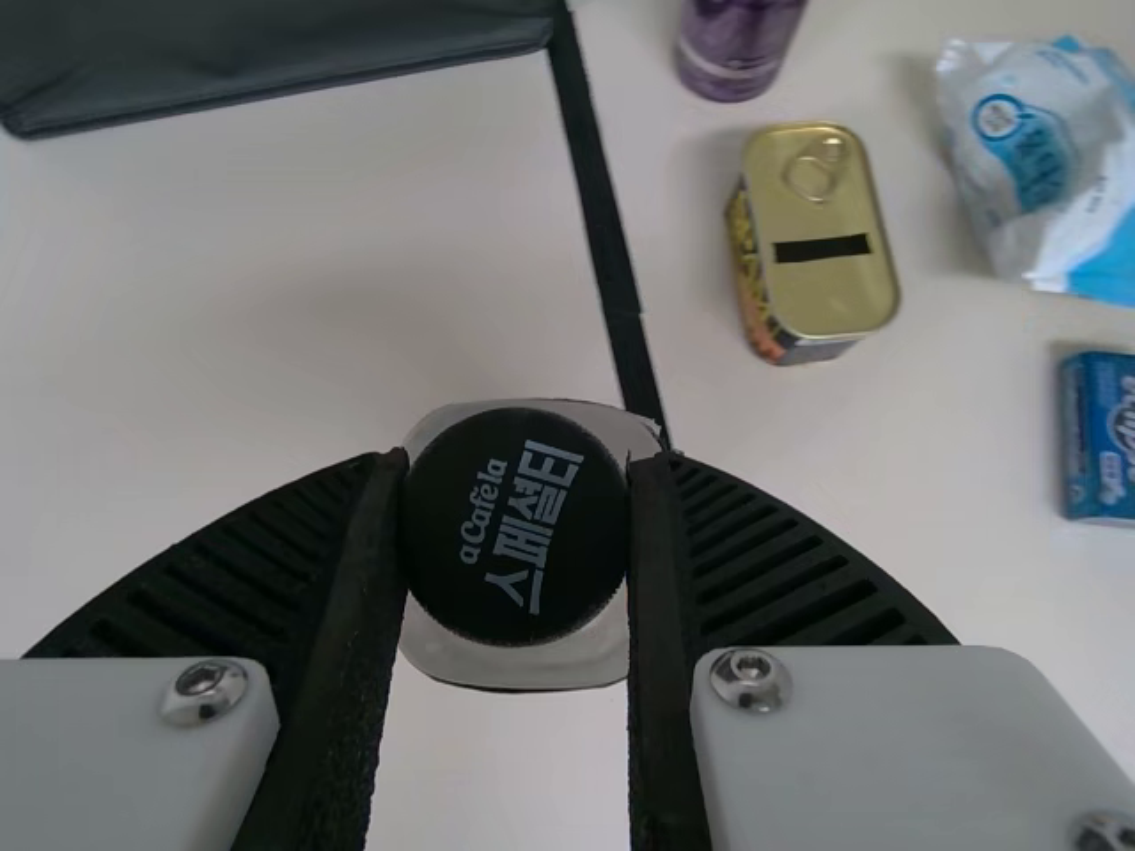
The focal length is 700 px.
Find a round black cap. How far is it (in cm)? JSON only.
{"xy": [515, 497], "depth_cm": 10.6}
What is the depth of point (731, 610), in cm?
8.0
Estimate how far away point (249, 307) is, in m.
0.342
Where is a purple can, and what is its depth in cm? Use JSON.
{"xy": [735, 39], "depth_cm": 32.2}
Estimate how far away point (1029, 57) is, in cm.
29.9
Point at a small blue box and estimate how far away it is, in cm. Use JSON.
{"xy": [1096, 380], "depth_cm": 31.3}
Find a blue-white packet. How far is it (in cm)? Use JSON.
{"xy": [1038, 116], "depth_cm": 30.3}
